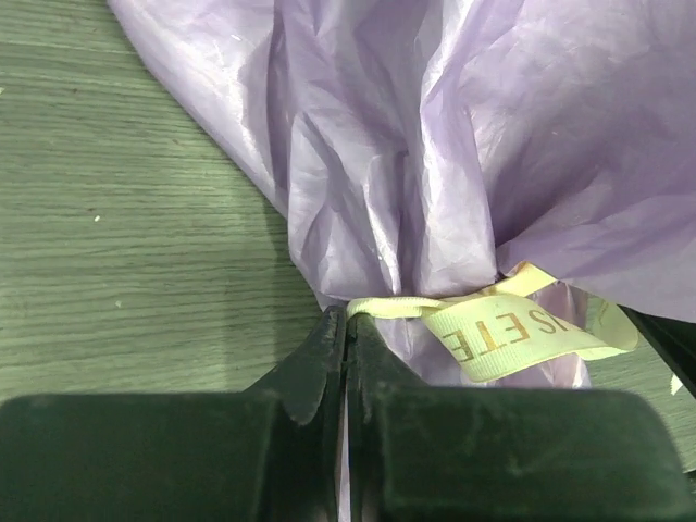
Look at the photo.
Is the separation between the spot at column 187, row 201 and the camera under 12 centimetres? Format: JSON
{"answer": false}
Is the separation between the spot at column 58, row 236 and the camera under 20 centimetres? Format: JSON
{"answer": true}
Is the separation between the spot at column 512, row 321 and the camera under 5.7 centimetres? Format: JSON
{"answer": false}
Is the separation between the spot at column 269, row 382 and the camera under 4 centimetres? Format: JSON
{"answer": false}
